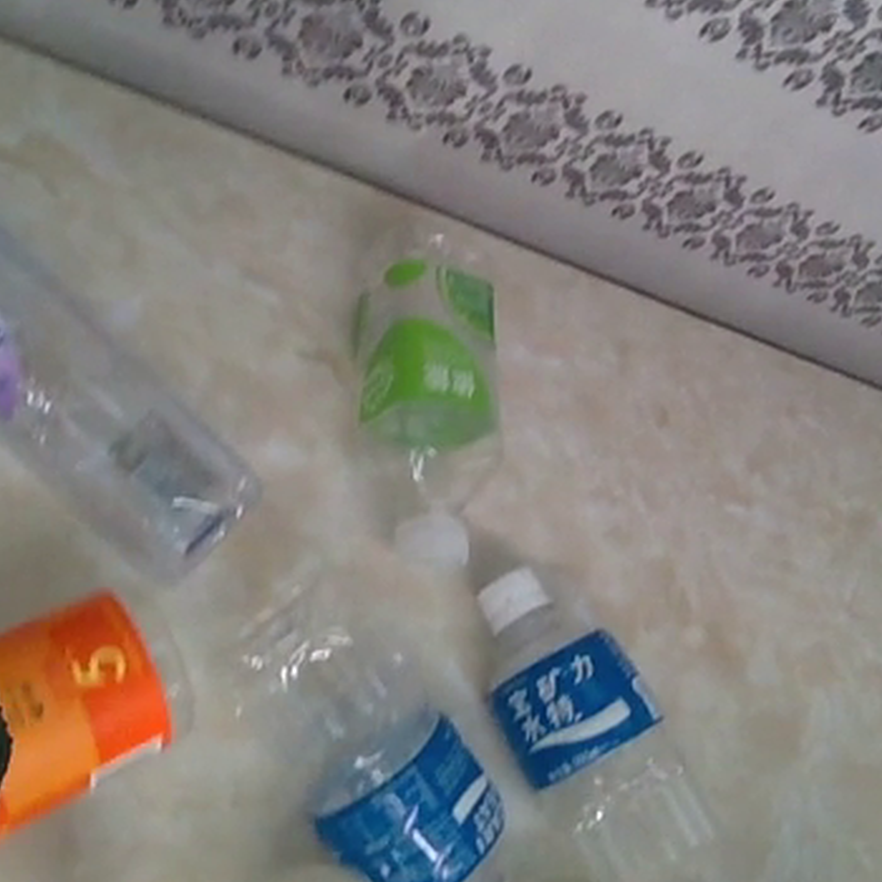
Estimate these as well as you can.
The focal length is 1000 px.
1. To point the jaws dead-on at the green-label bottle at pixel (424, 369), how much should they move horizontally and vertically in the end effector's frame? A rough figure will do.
Left: 27 mm, down: 130 mm.
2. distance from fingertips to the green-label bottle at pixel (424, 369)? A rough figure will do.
350 mm.
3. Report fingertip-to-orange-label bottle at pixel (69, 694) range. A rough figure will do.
252 mm.
